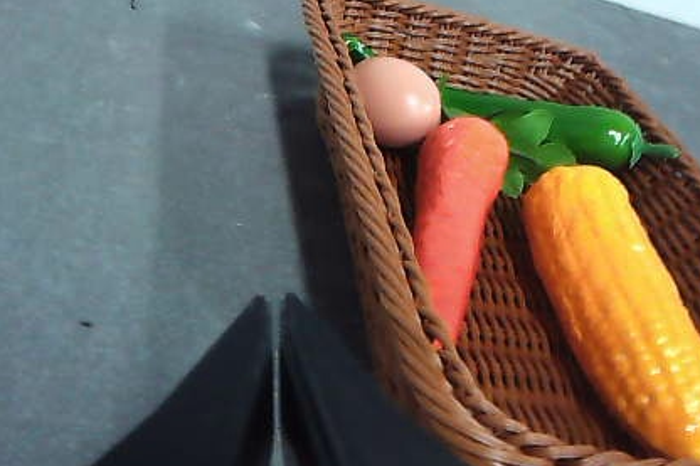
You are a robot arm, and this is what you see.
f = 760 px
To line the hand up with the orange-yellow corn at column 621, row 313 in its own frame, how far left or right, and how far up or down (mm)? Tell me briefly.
Move 124 mm right and 89 mm down.
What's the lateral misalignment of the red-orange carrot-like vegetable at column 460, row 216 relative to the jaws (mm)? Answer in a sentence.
Taken left-right from the claw, the red-orange carrot-like vegetable at column 460, row 216 is located 73 mm right.
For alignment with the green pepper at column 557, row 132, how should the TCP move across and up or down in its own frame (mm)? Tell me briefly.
Go 142 mm right and 66 mm down.
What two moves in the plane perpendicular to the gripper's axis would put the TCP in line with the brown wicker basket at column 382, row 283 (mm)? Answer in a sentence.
It's 31 mm right and 53 mm down in the gripper's frame.
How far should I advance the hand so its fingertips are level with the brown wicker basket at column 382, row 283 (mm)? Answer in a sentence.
Along the tool axis, the brown wicker basket at column 382, row 283 sits beyond the tool tip by 95 mm.
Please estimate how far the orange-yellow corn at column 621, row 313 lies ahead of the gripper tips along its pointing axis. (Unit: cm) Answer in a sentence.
Along the tool axis, the orange-yellow corn at column 621, row 313 sits beyond the tool tip by 13.4 cm.
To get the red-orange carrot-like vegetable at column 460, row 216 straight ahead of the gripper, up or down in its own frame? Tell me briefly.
Shift down.
